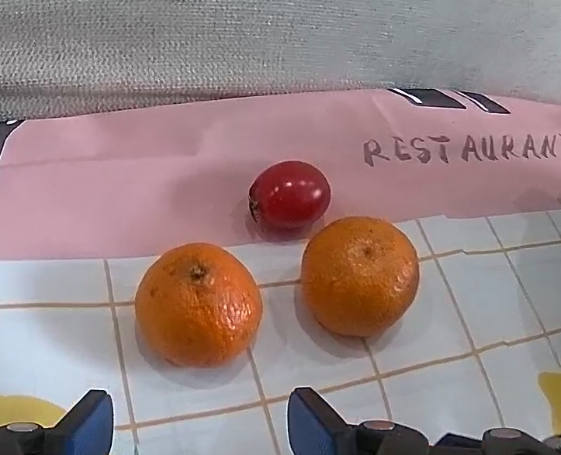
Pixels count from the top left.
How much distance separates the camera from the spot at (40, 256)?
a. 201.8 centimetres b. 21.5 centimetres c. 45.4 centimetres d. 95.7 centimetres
b. 21.5 centimetres
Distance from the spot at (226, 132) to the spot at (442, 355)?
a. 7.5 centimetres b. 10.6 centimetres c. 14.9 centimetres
c. 14.9 centimetres
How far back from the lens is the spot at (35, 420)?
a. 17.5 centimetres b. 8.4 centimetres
a. 17.5 centimetres
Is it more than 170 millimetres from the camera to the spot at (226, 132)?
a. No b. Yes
b. Yes
